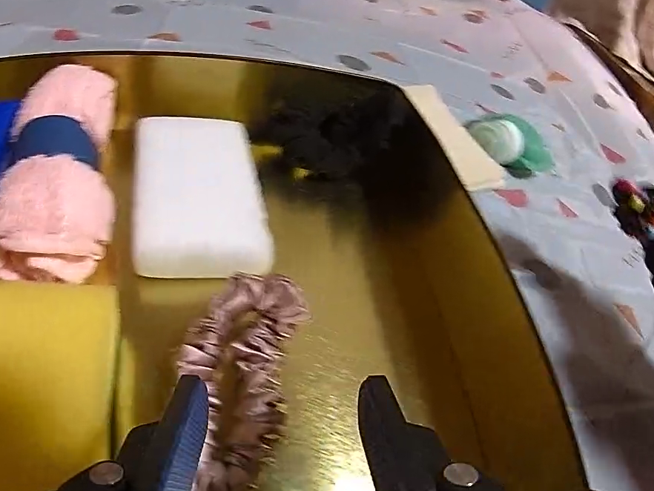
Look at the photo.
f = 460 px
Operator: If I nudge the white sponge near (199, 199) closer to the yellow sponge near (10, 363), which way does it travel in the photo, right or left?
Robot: left
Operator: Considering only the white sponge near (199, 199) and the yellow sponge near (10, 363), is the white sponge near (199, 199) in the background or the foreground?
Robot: the background
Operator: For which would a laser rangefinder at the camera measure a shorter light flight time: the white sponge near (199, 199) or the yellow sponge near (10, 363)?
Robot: the yellow sponge
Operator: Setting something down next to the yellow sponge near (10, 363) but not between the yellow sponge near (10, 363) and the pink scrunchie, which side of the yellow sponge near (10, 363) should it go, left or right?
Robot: left
